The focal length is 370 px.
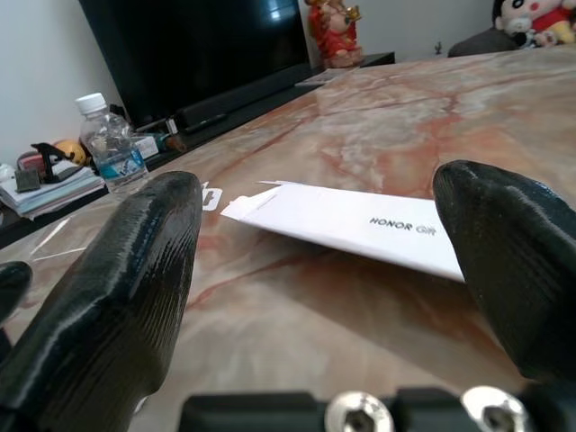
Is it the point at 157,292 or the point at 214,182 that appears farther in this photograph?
the point at 214,182

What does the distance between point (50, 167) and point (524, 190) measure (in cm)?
117.9

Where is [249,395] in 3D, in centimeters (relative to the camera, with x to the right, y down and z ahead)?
(-0.5, 2.6, 5.1)

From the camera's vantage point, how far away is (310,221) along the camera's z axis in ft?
0.798

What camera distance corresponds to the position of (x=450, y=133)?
407mm

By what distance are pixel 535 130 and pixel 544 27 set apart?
4.750 feet

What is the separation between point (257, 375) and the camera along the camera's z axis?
0.192 m

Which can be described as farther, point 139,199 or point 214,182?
point 214,182

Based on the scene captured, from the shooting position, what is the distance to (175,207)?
2.90 inches

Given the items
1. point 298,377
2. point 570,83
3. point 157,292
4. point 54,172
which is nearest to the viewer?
point 157,292

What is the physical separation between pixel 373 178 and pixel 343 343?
0.652 feet

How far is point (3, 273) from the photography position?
0.160 metres

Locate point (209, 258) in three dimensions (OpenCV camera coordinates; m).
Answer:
(-0.065, 0.040, 0.302)

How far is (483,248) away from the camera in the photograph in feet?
0.255

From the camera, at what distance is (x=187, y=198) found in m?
0.083

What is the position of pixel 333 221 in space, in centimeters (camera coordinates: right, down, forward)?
(3.0, 0.7, 23.4)

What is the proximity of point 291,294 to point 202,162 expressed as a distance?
1.172 ft

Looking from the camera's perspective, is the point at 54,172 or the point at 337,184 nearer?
the point at 337,184

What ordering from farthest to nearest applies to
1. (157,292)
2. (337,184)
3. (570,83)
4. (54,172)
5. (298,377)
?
(54,172) > (570,83) > (337,184) > (298,377) > (157,292)

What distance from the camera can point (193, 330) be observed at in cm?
23.3

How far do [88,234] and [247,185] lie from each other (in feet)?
0.619

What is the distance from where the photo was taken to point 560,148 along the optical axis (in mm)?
321

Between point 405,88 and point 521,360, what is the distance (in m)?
0.621
